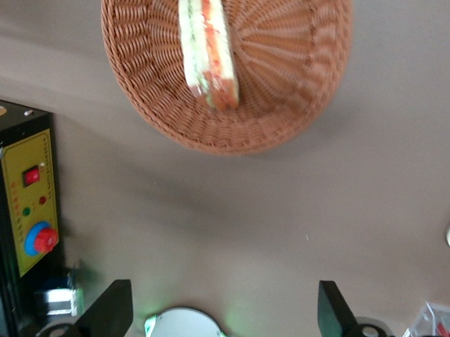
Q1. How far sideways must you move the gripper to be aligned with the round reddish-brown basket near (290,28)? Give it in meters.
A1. right by 0.063 meters

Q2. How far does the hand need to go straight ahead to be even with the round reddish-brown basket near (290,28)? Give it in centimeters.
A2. ~27.2 centimeters

